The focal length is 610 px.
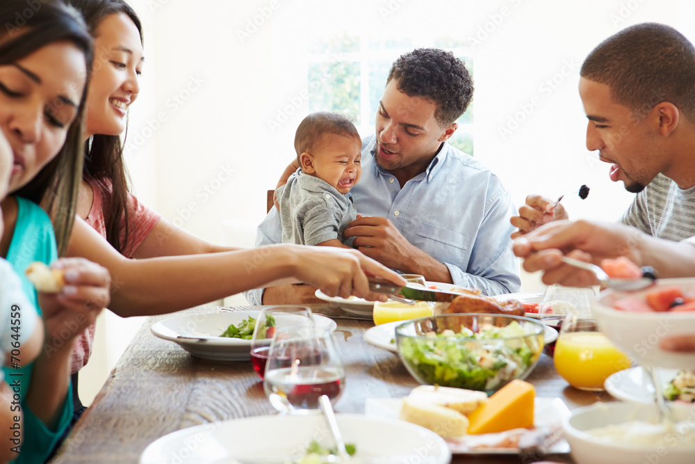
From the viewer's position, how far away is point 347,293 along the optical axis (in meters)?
1.24

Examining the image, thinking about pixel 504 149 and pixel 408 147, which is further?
pixel 504 149

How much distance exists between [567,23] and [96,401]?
413cm

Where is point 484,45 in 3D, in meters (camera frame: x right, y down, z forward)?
(0.96, -1.30, 4.25)

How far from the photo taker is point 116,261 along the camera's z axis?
1260 millimetres

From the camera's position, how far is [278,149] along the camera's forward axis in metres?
4.30

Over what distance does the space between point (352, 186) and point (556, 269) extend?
1.36 meters

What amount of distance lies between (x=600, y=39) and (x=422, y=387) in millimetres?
3981

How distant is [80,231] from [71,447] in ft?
1.99

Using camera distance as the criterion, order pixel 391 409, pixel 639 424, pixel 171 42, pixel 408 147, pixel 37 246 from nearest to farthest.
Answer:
pixel 639 424 < pixel 391 409 < pixel 37 246 < pixel 408 147 < pixel 171 42

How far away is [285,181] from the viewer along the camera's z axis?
96.7 inches

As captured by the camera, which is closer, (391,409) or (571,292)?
(391,409)

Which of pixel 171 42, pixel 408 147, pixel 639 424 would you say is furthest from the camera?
pixel 171 42

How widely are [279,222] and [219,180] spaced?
2.05 metres

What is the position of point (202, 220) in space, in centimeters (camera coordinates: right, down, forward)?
(-102, -8, 426)

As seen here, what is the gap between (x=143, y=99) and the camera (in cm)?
379

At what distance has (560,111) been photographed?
168 inches

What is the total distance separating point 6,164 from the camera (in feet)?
2.56

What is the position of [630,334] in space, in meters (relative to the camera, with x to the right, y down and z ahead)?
(0.29, 0.10, 0.62)

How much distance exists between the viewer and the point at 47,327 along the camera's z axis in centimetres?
92

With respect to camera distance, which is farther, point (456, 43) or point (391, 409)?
point (456, 43)

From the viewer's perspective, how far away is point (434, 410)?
0.75 m

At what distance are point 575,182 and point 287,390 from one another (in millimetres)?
3931
